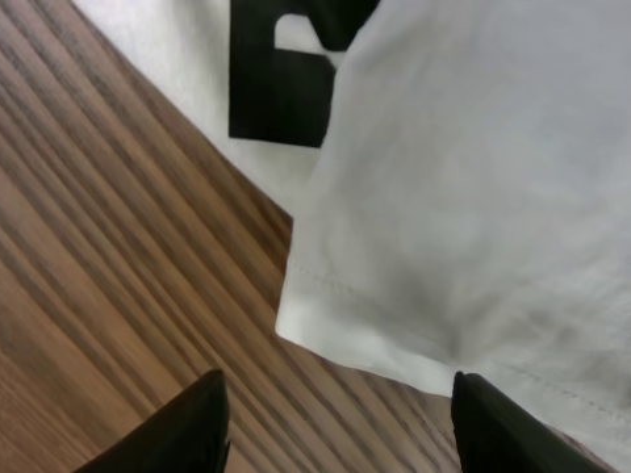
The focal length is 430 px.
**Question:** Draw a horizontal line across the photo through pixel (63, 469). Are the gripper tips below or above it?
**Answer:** above

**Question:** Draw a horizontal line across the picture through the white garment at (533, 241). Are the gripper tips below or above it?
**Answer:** below

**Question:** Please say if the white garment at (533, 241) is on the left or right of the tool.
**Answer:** right

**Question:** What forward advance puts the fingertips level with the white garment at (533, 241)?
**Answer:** approximately 24 millimeters

